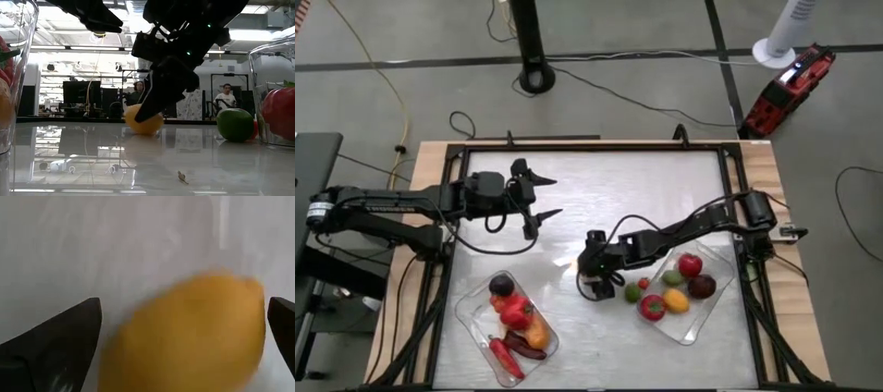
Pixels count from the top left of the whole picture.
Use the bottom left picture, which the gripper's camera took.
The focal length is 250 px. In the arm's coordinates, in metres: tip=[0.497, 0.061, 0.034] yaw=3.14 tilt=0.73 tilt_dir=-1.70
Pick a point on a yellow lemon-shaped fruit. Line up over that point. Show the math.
Yellow lemon-shaped fruit: pixel (181, 335)
Going straight down, the gripper lands at: (186, 312)
Offset right in the picture ≈ -0.003 m
Offset up in the picture ≈ -0.010 m
Picture right, in the arm's axes = (cos(yaw), sin(yaw)) = (cos(3.14), sin(3.14)) = (-1.000, 0.002)
Picture up, in the arm's axes = (-sin(yaw), cos(yaw)) = (-0.002, -1.000)
Move = offset right × picture right + offset up × picture up = -0.003 × (-1.000, 0.002) + (-0.010) × (-0.002, -1.000) = (0.003, 0.010) m
Goal = tip + move = (0.497, 0.061) + (0.003, 0.010) = (0.500, 0.071) m
Length of the move = √(0.003² + 0.010²) = 0.010 m
Lined up before the move (within 0.02 m)? 0.010 < 0.02, so yes
